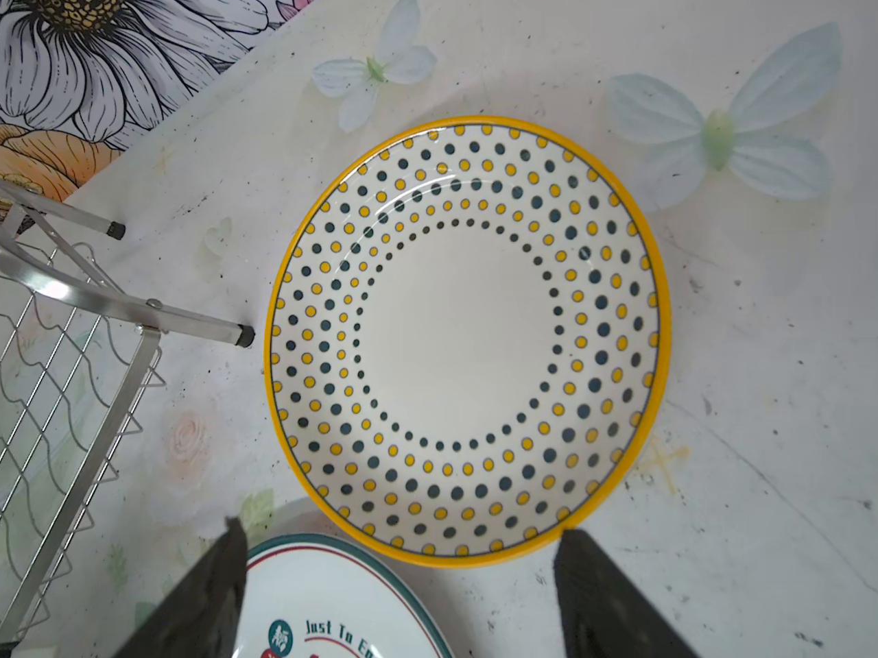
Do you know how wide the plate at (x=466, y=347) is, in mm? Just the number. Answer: 211
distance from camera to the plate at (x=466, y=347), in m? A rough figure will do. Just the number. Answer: 0.26
